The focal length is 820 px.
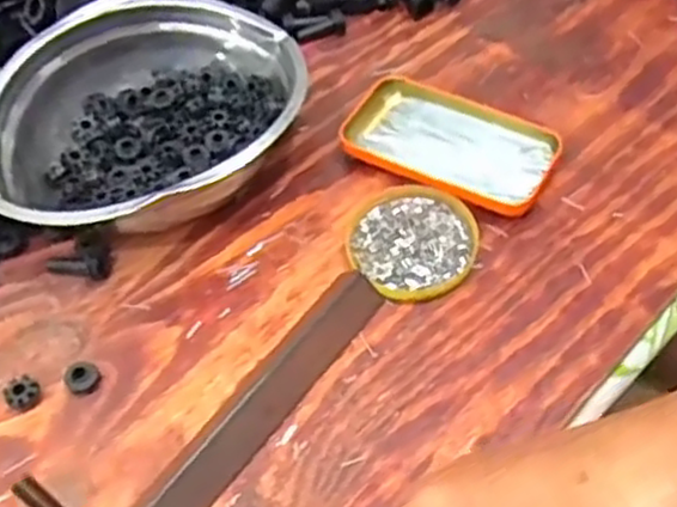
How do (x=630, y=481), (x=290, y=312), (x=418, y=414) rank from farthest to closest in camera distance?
(x=290, y=312)
(x=418, y=414)
(x=630, y=481)

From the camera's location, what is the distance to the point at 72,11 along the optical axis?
24.15 inches

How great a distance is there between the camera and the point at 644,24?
2.130 feet

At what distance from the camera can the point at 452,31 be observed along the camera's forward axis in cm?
65.7

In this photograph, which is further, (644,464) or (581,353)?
(581,353)

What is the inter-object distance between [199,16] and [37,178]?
0.534 feet

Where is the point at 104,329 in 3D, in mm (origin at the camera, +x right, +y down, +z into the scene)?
(-144, 47, 521)

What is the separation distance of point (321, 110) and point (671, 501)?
469 mm

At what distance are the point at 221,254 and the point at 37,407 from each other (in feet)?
0.473

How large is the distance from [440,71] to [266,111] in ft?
0.496

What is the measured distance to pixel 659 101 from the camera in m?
0.591

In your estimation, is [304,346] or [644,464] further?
[304,346]

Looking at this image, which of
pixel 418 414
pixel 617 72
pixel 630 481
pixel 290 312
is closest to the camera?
pixel 630 481

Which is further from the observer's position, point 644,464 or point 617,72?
point 617,72

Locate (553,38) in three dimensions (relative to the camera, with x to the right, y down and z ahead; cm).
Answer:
(17.1, -17.0, 64.5)

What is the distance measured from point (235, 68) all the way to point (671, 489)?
494 mm

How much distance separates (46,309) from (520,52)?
0.401 meters

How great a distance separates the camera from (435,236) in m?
0.532

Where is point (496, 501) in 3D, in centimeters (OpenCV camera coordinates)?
(4.4, 6.9, 22.2)

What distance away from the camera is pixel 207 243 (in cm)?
55.6

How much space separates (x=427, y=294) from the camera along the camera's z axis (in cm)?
50.7

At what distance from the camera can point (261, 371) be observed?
487 mm

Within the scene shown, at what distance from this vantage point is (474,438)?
45.0 cm
